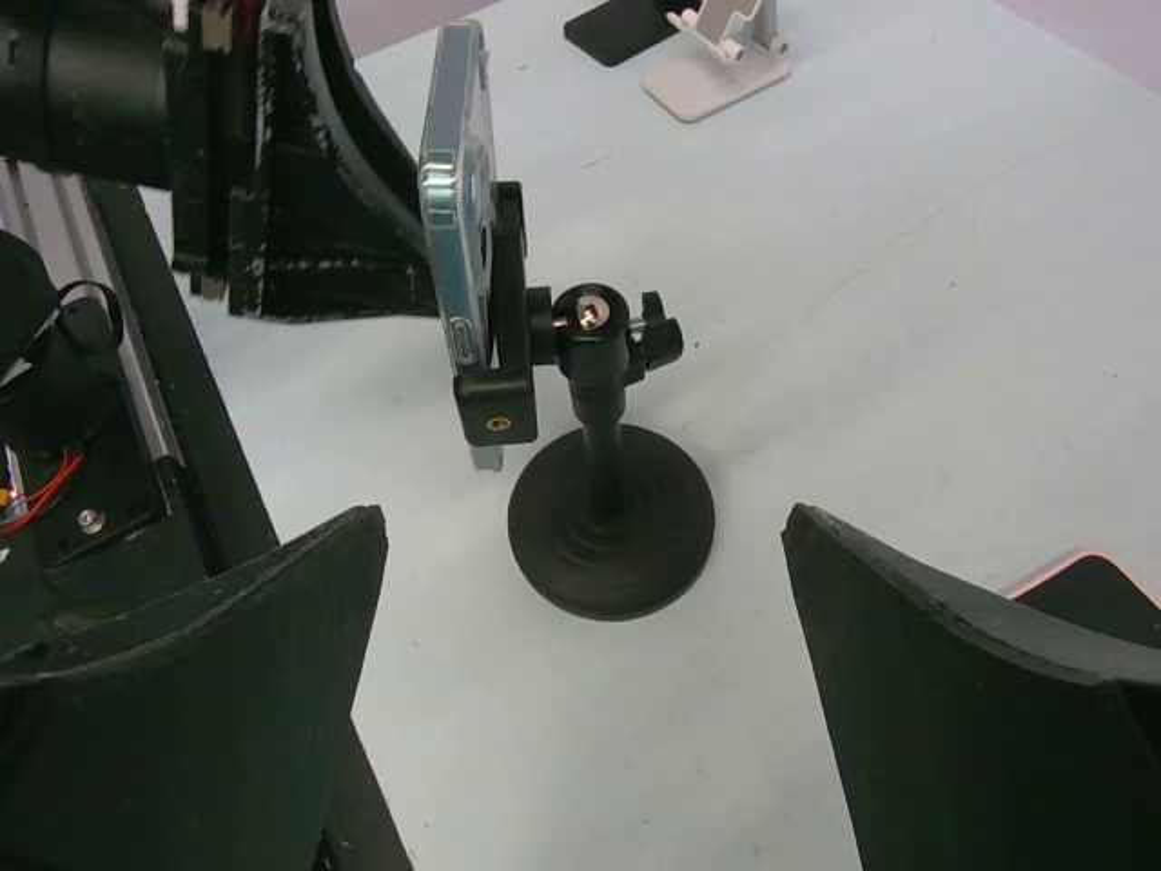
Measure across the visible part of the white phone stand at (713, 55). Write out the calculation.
Actual span ≈ 11.3 cm
Opposite edges: (644, 81), (777, 32)
Span in pixels = √((777 − 644)² + (81 − 32)²) = 142 px
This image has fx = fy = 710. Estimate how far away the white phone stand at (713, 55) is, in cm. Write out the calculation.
Depth = focal length × actual span ÷ span in pixels = 710 × 11.3 ÷ 142 = 56.5 cm
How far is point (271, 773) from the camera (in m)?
0.098
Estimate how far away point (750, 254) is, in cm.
48.3
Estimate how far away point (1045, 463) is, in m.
0.388
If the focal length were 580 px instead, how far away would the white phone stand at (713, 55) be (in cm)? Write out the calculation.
Depth = focal length × actual span ÷ span in pixels = 580 × 11.3 ÷ 142 = 46.2 cm
